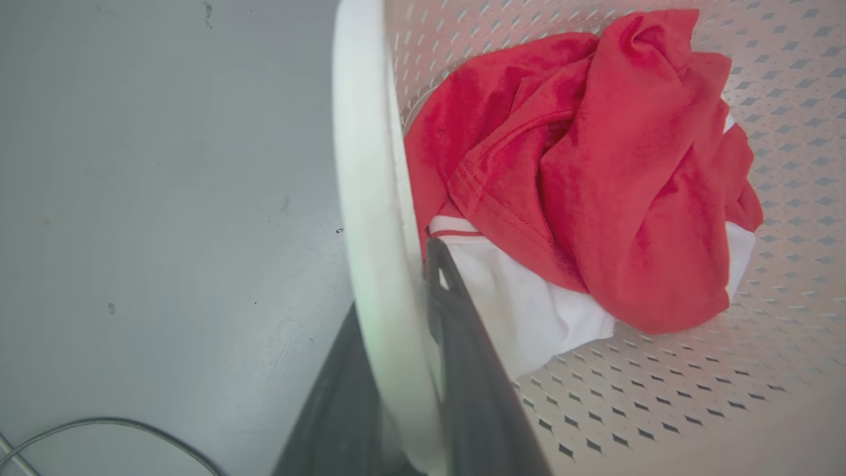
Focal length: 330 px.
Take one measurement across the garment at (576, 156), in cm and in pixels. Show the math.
Actual span ≈ 16.5 cm
Edge pixels: (548, 38), (615, 317)
Span in pixels = √((615 − 548)² + (317 − 38)²) = 287 px
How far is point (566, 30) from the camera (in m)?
0.196
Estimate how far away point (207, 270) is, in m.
0.197
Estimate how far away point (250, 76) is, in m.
0.209
